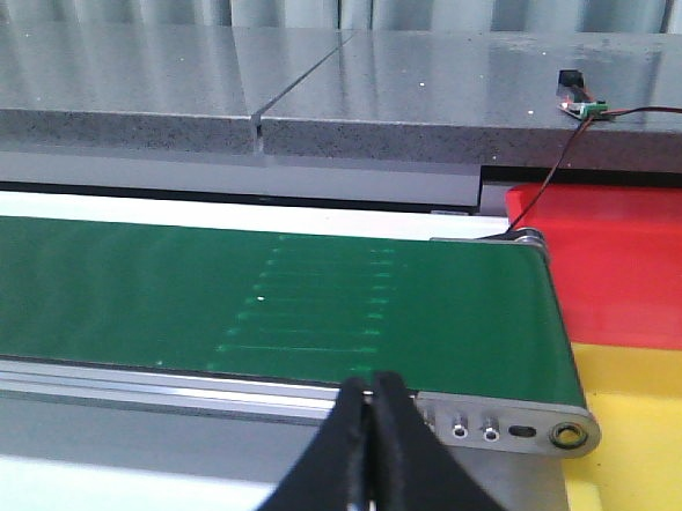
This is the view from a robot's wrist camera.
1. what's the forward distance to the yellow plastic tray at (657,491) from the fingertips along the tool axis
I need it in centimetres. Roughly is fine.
14 centimetres
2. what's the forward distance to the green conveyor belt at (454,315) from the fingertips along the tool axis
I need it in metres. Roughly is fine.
0.18 metres
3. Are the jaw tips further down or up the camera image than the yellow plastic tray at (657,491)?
up
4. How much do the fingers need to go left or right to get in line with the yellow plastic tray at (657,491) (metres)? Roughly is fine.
right by 0.14 metres
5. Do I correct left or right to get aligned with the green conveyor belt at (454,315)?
right
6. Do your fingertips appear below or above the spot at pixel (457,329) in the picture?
below
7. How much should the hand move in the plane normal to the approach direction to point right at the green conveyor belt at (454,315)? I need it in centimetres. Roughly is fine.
right by 4 centimetres, then down by 6 centimetres
